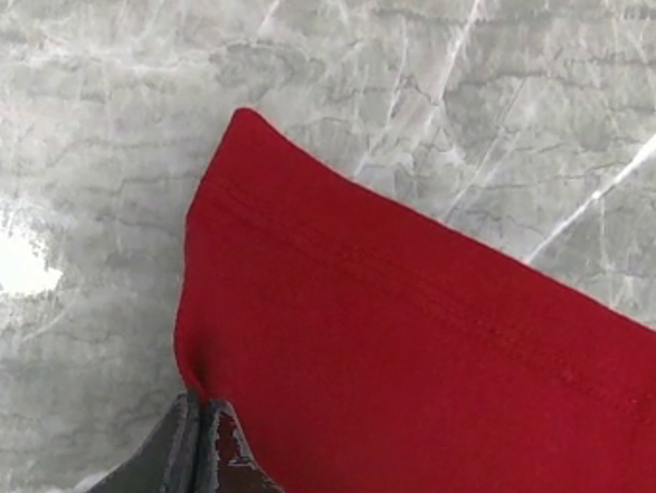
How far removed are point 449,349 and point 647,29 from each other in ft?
0.338

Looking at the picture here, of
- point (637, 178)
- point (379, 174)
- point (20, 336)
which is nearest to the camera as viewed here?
point (20, 336)

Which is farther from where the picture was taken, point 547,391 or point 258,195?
point 547,391

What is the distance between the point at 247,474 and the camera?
9.9cm

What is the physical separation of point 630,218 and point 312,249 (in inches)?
3.61

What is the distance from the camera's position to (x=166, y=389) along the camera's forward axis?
7.25 inches

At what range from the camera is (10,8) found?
17.5cm

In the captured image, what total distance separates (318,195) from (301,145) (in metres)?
0.013

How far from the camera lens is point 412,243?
0.202 m

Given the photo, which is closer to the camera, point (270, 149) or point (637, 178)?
point (270, 149)

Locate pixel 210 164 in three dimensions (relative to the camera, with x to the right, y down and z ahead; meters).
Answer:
(-0.029, -0.020, 0.188)

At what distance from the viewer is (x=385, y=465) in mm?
199

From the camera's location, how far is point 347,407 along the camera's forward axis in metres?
0.197

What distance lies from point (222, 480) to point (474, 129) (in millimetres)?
138

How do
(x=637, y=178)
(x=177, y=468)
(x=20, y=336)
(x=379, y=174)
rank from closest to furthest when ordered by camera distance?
1. (x=177, y=468)
2. (x=20, y=336)
3. (x=379, y=174)
4. (x=637, y=178)

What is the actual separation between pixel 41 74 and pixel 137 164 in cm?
3.1

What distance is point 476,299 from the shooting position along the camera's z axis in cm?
20.7

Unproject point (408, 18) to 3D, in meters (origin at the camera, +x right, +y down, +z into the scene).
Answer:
(0.020, -0.058, 0.203)

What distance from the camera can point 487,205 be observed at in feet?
0.687

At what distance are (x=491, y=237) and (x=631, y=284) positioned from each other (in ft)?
0.148

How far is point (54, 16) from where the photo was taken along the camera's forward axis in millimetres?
177

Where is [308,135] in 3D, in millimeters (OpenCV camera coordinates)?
(-5, -28, 195)

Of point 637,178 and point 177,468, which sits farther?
point 637,178
